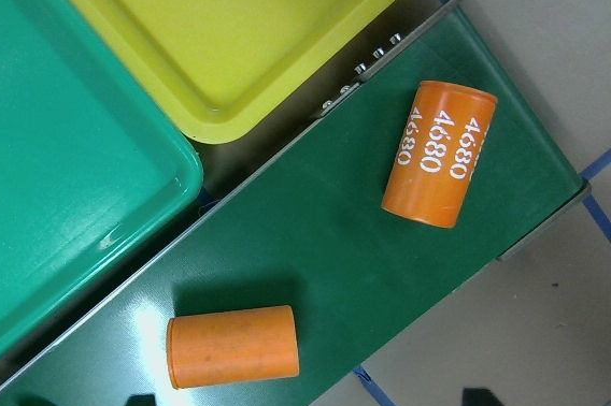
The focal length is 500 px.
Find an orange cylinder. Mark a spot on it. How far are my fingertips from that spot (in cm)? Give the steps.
Where the fingertips would meet: pixel (305, 402), depth: about 16.0 cm
Orange cylinder: pixel (450, 119), depth: about 29.3 cm
Ahead = object depth - fingertip depth = 29.3 - 16.0 = 13.3 cm
Right of the fingertips: about 9.4 cm
Down from the fingertips: about -11.8 cm
Straight-line distance = sqrt(ahead^2 + right^2 + down^2) = sqrt(13.3^2 + 9.4^2 + (-11.8)^2) = 20.1 cm
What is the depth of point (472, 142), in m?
0.297
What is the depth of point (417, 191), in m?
0.303
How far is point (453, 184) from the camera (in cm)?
30.0
